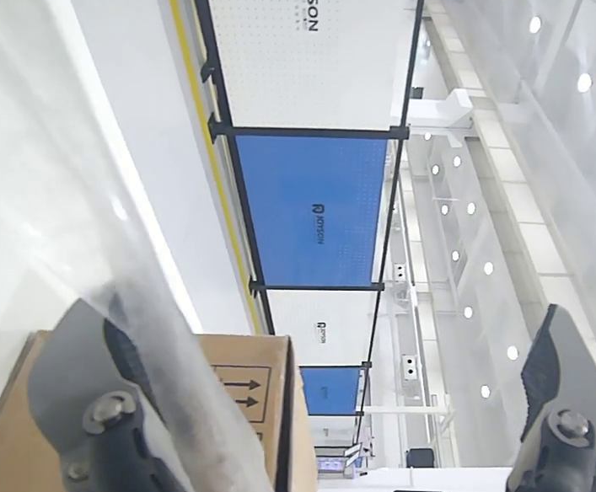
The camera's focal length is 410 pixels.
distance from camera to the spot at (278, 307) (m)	3.68
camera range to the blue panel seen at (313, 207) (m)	2.84
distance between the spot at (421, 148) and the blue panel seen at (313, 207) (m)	6.36
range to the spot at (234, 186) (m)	2.89
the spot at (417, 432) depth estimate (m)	6.66
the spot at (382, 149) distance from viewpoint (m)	2.46
